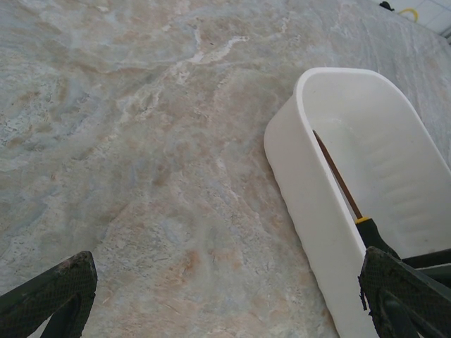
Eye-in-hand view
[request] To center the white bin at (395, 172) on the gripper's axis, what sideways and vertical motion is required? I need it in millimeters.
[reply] Right 179 mm; down 63 mm.
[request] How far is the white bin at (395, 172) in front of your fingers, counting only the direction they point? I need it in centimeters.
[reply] 19 cm.
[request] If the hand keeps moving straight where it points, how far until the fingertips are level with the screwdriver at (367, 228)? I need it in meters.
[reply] 0.12 m.
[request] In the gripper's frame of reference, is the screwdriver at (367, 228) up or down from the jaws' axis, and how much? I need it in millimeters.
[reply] Down 85 mm.
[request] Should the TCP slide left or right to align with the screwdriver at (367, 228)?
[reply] Right.
